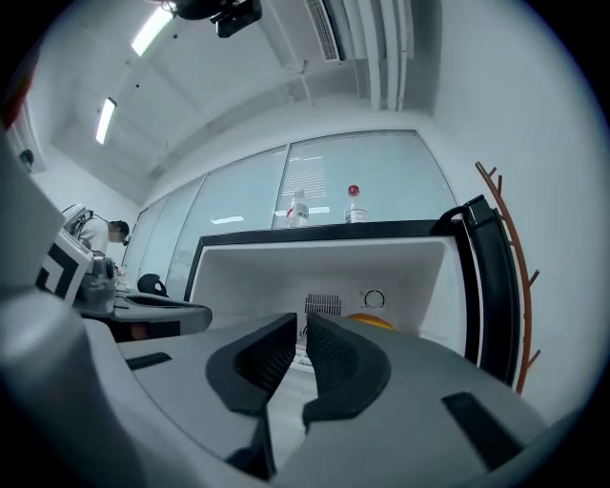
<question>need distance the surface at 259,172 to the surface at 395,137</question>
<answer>Roughly 110.7 centimetres.</answer>
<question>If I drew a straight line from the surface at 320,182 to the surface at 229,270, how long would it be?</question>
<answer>It's about 77.6 centimetres.</answer>
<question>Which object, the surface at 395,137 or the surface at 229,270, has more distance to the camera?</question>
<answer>The surface at 395,137 is deeper.</answer>
